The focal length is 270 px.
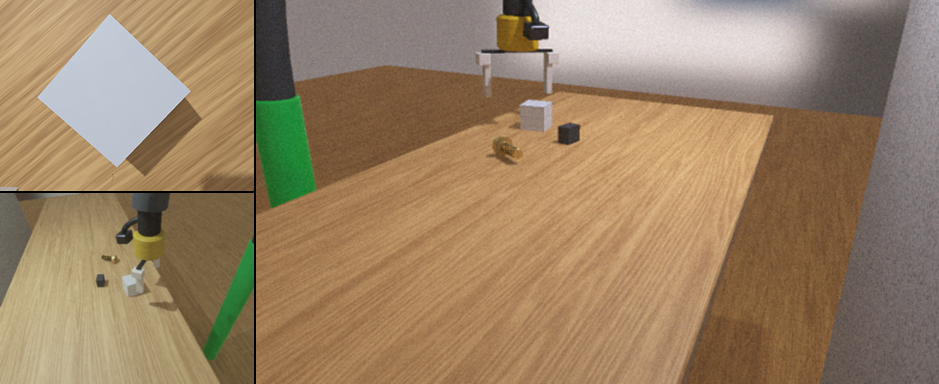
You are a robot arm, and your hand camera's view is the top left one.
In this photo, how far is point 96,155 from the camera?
16.3cm

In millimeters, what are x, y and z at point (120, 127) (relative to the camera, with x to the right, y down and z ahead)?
(-3, 13, 115)

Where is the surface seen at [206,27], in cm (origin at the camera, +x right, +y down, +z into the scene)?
(4.4, -3.7, 15.4)

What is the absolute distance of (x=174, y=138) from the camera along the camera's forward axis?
162 millimetres

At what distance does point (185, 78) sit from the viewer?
15.7cm

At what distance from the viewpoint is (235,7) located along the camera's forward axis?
0.500 ft

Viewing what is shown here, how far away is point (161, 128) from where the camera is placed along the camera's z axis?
161 millimetres

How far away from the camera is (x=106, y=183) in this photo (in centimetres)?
16.6

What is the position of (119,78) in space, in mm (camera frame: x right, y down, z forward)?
(-3, -7, 112)

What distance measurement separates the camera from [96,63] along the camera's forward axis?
0.366 ft

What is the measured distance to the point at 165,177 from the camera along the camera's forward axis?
0.542ft

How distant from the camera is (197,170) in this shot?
0.540ft
